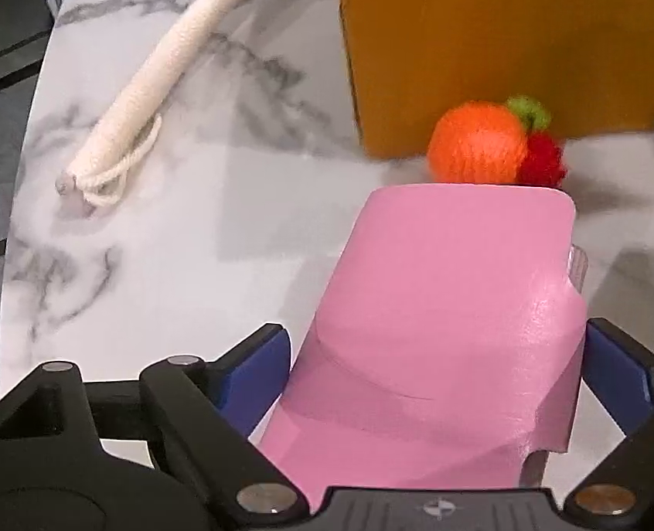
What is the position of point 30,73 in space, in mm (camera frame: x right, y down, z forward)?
(-1003, -577, 1647)

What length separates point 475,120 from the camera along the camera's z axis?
0.633ft

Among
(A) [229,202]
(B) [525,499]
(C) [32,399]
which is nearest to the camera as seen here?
(B) [525,499]

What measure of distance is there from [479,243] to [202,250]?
0.417 ft

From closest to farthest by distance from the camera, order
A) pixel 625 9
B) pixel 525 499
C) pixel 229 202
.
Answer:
pixel 525 499, pixel 625 9, pixel 229 202

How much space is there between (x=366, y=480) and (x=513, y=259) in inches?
2.45

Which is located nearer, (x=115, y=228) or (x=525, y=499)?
(x=525, y=499)

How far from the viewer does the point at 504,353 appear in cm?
12.0

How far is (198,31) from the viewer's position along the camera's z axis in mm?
281

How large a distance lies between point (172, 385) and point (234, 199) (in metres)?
0.156

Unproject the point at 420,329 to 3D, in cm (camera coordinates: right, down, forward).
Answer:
(2.1, 1.5, 12.9)

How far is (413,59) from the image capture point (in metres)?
0.194

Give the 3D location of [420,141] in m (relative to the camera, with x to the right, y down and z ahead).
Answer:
(0.038, -0.050, 0.228)

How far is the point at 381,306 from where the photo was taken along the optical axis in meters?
0.135

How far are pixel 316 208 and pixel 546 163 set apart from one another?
3.61 inches

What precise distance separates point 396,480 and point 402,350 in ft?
0.096

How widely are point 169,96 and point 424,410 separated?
23.7cm

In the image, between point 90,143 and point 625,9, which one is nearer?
point 625,9

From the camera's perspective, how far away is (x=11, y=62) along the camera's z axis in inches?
67.54

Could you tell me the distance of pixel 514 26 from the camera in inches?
7.11

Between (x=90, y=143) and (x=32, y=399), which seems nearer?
(x=32, y=399)

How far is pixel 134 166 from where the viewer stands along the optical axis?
267mm

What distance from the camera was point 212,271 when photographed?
223 mm
